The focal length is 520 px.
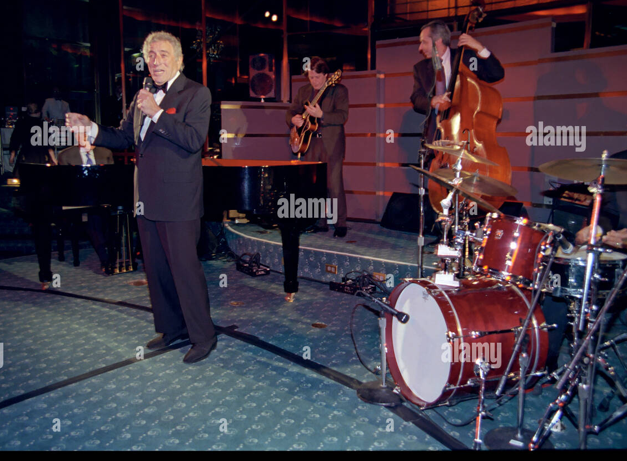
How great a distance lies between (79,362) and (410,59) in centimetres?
469

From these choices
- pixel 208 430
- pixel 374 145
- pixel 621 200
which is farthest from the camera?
pixel 374 145

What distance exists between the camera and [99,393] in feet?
8.99

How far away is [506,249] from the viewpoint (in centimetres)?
256

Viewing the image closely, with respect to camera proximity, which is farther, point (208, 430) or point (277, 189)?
point (277, 189)

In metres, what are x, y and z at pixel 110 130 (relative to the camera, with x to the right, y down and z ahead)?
(-1.22, -0.60, 3.10)

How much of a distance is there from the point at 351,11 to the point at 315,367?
6590mm

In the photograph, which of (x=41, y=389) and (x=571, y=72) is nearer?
(x=41, y=389)

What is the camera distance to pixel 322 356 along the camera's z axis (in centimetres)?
323

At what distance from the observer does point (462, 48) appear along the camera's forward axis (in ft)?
12.1

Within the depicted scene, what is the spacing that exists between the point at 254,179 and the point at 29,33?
777 cm

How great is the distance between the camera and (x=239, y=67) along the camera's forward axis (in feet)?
29.7

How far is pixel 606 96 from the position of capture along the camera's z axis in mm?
4509

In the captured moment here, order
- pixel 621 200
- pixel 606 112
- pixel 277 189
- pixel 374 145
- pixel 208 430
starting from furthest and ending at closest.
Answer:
pixel 374 145
pixel 606 112
pixel 277 189
pixel 621 200
pixel 208 430

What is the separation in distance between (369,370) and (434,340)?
62 cm

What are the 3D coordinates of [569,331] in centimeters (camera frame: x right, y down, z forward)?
(147, 58, 300)

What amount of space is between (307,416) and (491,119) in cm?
270

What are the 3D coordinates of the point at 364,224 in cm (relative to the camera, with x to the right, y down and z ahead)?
(62, -8, 626)

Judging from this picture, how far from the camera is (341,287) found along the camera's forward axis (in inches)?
180

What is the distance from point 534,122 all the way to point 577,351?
3.39 metres

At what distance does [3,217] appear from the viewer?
22.6ft

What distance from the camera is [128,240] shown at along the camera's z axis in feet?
17.2

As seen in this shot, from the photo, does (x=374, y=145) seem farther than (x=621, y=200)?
Yes
